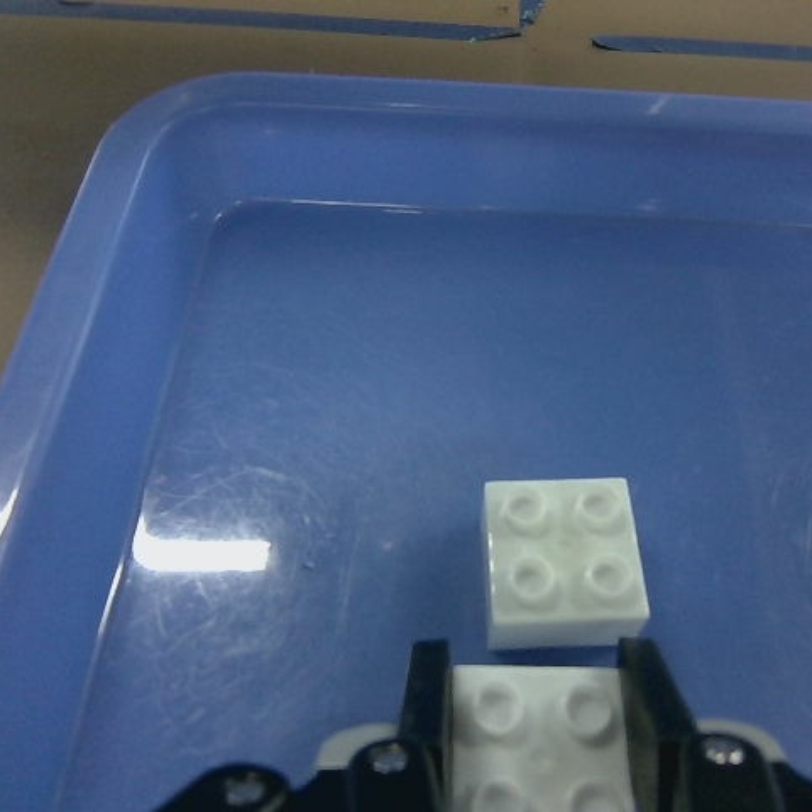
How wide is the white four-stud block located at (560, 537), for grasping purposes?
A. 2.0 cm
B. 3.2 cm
B.
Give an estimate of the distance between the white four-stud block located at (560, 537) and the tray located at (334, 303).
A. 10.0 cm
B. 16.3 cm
A.
